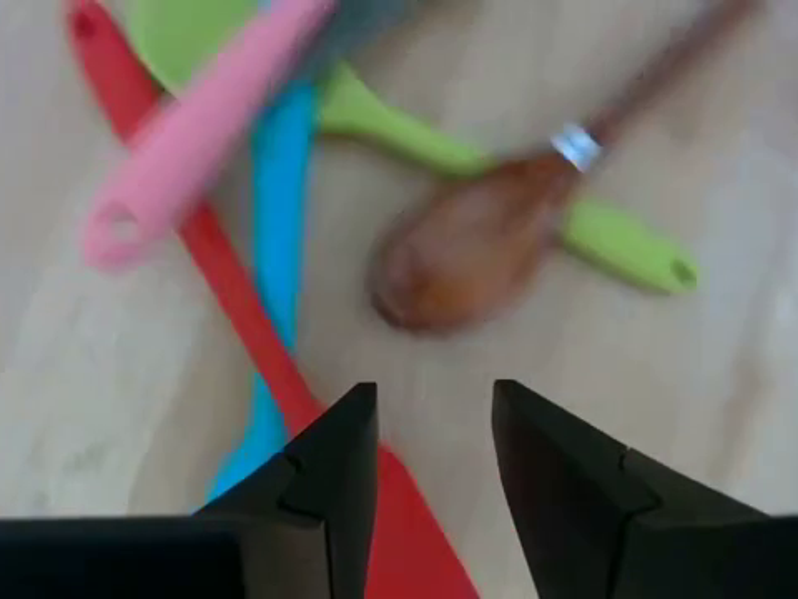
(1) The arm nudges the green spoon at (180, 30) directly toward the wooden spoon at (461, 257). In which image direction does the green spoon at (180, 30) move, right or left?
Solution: right
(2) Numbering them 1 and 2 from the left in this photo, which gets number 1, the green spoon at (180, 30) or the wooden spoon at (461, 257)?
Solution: the green spoon
